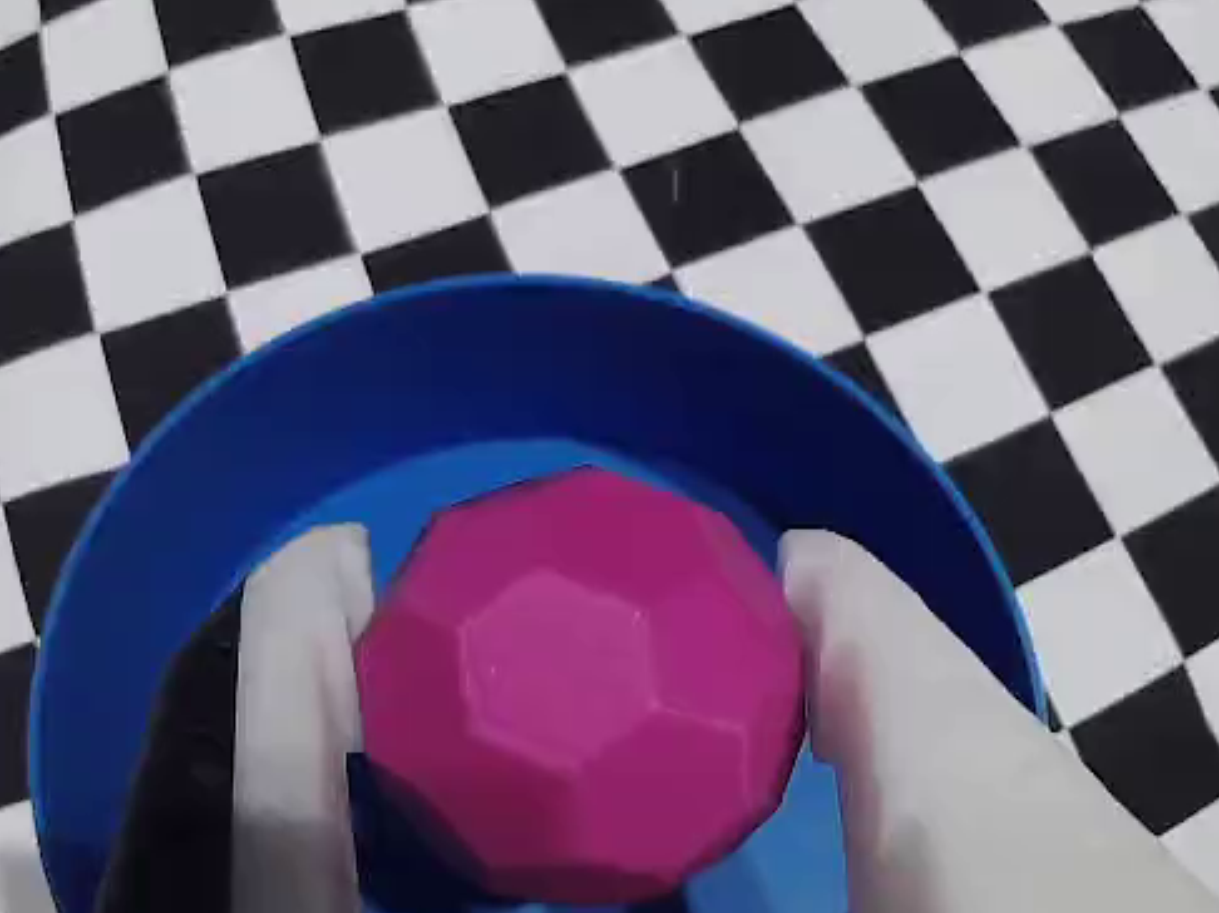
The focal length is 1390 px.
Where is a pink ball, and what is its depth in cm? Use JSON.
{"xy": [583, 650], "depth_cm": 9.7}
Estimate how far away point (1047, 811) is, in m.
0.07
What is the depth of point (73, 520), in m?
0.17
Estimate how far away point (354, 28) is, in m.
0.21
